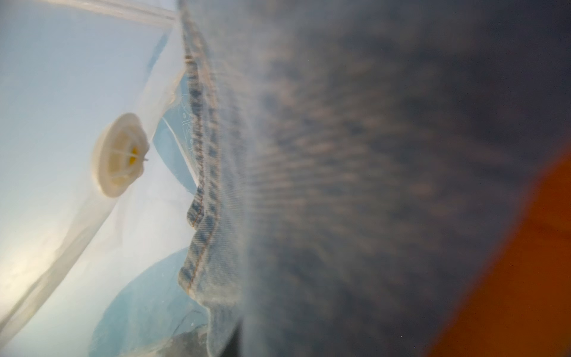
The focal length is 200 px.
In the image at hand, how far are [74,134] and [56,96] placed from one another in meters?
0.090

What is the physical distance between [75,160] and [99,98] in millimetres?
170

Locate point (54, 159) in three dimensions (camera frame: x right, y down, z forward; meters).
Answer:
(-0.601, -0.027, 0.521)

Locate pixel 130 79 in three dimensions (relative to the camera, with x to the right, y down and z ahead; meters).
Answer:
(-0.444, -0.246, 0.573)

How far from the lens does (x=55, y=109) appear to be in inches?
19.90

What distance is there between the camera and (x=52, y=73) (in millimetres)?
490

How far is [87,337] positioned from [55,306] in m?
0.131

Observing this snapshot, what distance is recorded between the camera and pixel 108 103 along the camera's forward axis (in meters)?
0.557

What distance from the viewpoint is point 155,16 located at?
21.69 inches

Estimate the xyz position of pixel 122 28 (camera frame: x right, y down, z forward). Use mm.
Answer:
(-442, -360, 540)

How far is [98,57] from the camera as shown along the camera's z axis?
527 millimetres

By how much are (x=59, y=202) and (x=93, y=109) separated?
25.0 cm

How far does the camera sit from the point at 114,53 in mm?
542

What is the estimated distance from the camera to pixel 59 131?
1.694 ft

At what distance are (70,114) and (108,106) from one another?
0.083 metres

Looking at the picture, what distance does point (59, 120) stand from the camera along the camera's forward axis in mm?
514

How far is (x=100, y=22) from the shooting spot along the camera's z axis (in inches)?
20.24

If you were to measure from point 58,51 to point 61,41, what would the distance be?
0.078 feet
